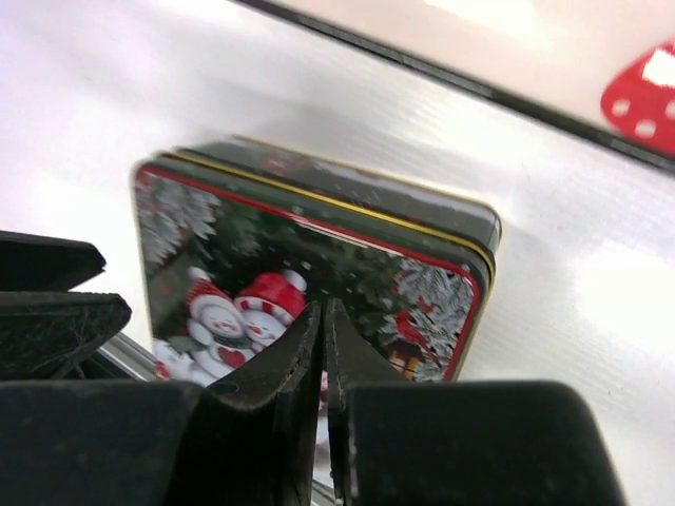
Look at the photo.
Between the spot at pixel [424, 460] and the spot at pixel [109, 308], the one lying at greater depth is the spot at pixel [109, 308].
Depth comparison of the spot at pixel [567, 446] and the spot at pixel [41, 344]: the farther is the spot at pixel [41, 344].
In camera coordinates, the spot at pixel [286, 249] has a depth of 17 cm.
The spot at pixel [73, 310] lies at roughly 13 cm from the camera.
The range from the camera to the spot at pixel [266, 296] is 19 cm.
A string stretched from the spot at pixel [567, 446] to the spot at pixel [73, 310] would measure 15 cm.
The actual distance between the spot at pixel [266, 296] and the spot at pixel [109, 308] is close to 7 cm.
